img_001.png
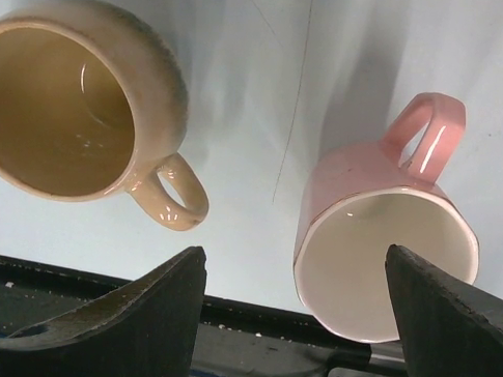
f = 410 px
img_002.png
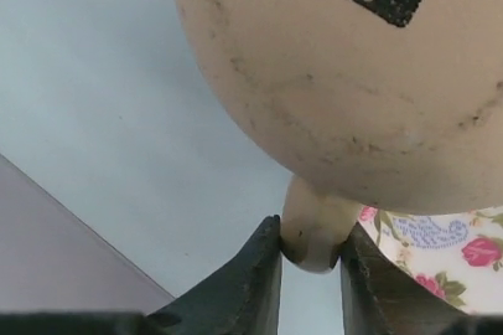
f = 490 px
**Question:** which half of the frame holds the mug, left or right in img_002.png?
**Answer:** right

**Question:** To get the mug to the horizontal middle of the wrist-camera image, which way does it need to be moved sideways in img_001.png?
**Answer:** right

